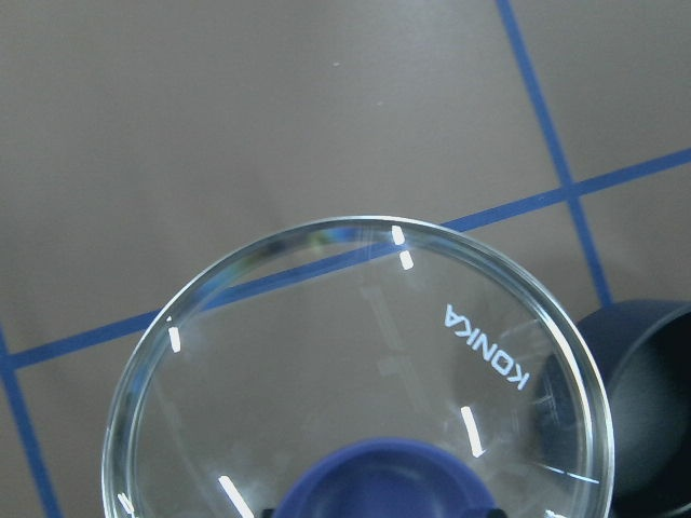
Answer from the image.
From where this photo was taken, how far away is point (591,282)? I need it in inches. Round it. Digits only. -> 14
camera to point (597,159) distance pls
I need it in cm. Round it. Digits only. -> 36
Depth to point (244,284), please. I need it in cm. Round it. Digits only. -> 32
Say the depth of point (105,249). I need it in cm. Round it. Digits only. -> 33
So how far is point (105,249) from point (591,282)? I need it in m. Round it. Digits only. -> 0.34
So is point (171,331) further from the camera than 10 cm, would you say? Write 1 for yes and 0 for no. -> 1
